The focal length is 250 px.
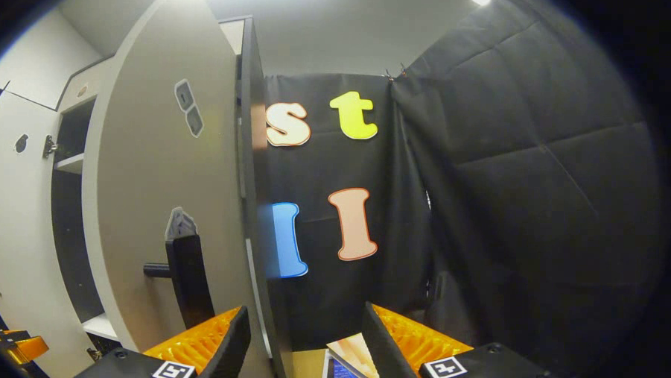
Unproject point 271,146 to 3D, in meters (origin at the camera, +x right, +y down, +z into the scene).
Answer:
(-0.236, -0.185, 0.857)

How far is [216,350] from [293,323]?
80.2 centimetres

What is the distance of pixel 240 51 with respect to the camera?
33.6 centimetres

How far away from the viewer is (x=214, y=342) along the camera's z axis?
0.08 meters

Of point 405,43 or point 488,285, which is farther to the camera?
point 405,43

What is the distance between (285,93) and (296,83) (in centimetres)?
9.1

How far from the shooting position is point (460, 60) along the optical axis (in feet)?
2.02

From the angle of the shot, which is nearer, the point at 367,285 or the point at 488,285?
the point at 488,285

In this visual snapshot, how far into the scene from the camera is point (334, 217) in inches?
34.20

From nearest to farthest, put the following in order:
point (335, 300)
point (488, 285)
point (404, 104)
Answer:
point (488, 285) → point (335, 300) → point (404, 104)

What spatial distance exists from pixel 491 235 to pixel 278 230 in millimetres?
673

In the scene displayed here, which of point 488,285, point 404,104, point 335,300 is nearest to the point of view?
point 488,285

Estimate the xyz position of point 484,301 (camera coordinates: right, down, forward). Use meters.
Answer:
(0.499, 0.383, 0.567)

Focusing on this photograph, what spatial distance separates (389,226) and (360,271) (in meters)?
0.23

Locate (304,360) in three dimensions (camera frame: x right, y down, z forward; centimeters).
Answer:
(-8.3, 66.3, 60.6)

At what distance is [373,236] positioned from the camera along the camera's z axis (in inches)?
35.44

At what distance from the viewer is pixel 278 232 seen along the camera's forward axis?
73.8 centimetres

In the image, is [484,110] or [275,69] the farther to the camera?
[275,69]

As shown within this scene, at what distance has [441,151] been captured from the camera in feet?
2.59

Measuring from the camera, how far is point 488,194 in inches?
23.29

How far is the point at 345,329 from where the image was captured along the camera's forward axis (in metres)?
0.78

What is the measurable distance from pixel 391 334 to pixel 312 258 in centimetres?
74.0

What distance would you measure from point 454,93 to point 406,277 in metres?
0.80
